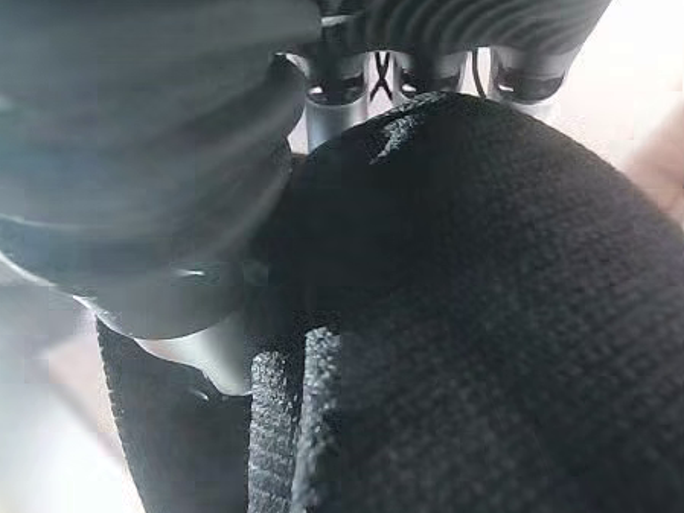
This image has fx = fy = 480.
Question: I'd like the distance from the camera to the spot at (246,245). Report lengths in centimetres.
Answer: Estimated at 6.7 cm.

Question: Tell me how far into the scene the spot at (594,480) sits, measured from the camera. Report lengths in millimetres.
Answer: It's about 35 mm away.

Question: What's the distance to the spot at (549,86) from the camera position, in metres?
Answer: Maybe 0.106 m.

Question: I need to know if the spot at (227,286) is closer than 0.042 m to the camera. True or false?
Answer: False.

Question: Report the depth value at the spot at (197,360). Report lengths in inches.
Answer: The depth is 3.0 in.

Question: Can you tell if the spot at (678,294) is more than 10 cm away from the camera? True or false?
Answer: False.

